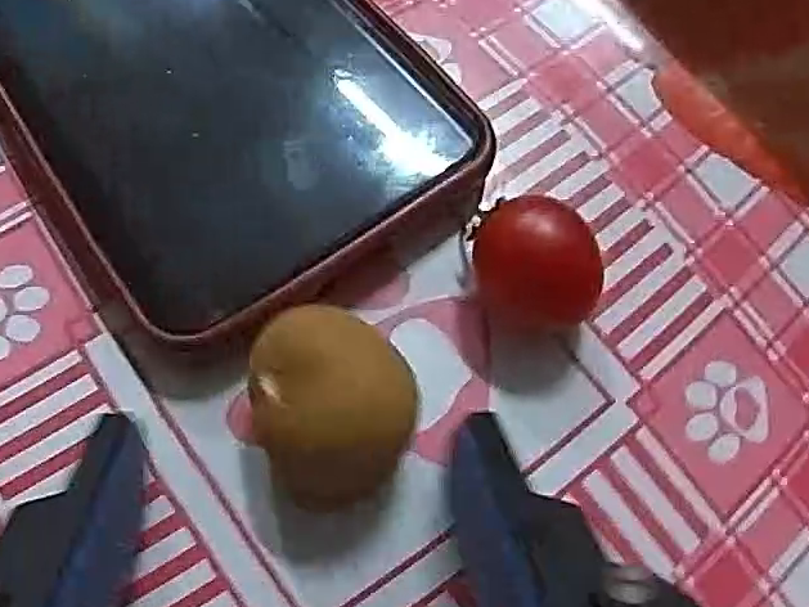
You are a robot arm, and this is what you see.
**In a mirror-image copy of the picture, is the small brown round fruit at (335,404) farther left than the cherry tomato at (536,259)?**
No

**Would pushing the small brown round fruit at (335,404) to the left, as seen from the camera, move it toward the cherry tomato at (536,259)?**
No

